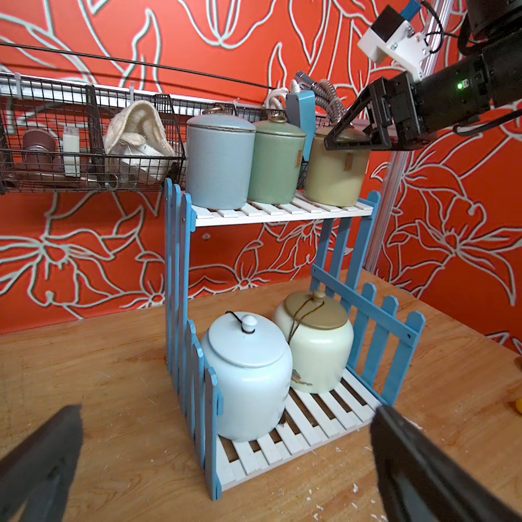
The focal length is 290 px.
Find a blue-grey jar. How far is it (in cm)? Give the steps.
Pixel: (219, 135)
Edge pixels: (187, 156), (252, 160)
Apparent size = sqrt((252 - 187)**2 + (160 - 156)**2) = 65 px
Physical size ~ 7.1 cm
Depth = focal length * physical size / apparent size = 290 * 7.1 / 65 = 31.7 cm
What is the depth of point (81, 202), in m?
0.526
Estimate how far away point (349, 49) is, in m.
0.676
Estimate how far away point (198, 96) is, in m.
0.549
